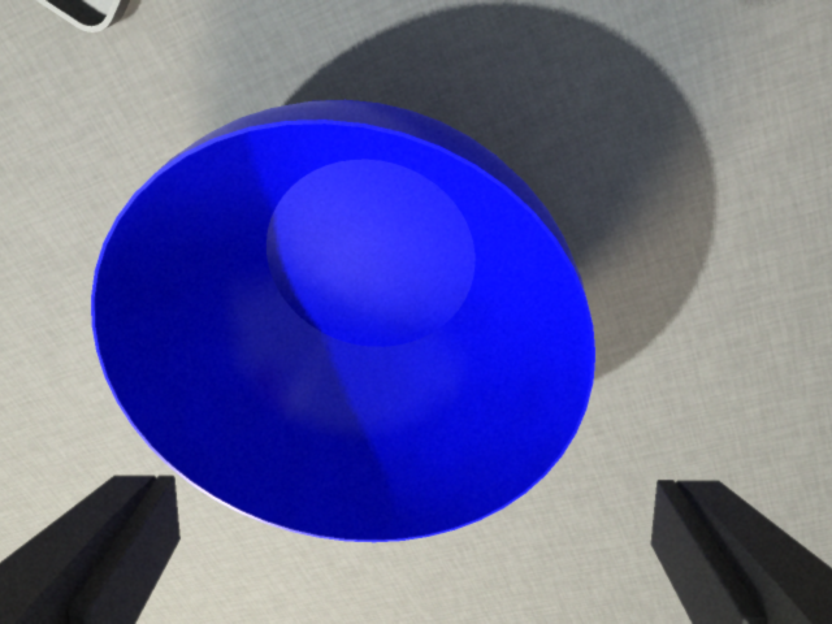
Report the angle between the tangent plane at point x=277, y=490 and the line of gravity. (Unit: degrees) 6
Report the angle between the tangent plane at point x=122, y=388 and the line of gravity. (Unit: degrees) 1
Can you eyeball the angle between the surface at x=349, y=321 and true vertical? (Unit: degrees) 90
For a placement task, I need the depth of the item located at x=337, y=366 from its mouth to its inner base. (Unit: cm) 7.0
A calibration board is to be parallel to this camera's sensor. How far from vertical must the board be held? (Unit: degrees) 58
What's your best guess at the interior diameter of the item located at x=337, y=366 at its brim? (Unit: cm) 15.1
